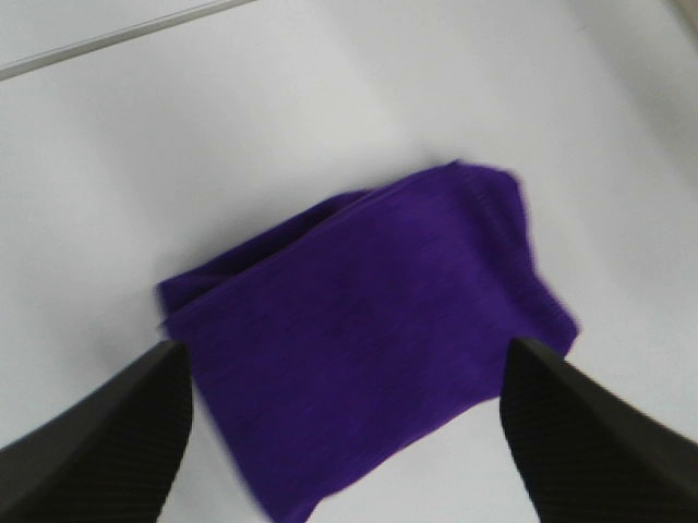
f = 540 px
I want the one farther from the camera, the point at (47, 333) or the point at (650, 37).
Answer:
point at (650, 37)
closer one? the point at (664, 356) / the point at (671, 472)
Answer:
point at (671, 472)
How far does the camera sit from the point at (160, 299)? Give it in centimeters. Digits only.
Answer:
24.8
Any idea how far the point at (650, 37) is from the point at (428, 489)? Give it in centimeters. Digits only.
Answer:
32.2
